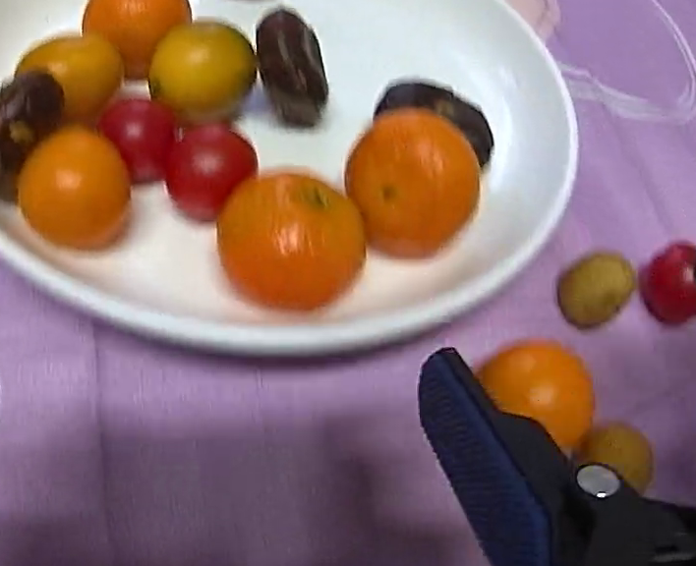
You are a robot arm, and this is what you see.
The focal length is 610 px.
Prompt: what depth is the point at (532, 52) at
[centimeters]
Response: 24.9 cm

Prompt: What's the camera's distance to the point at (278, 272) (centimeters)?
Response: 16.4 cm

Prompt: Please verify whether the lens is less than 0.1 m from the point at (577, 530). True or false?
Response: true

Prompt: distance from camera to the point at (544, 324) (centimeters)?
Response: 21.3 cm

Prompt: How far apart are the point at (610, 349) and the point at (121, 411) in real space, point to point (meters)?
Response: 0.172 m

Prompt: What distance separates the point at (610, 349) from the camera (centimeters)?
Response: 21.3 cm

